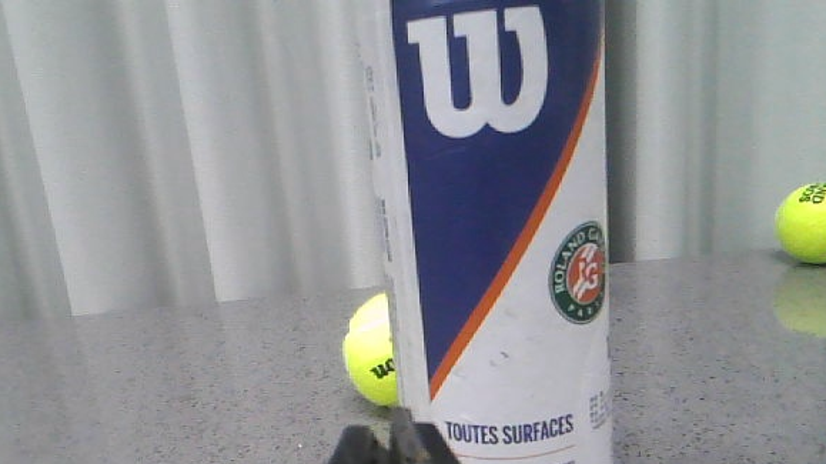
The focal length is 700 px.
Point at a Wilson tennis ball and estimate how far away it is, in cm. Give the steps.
Position in the image: (808, 217)
Opposite edges: (808, 186), (808, 261)
Size in pixels = 261 − 186 = 75 px
Physical size ≈ 6.0 cm
Distance = focal length × physical size / size in pixels = 700 × 6.0 / 75 = 56.0 cm
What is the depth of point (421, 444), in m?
0.109
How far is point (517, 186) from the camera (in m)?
0.190
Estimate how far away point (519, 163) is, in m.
0.188
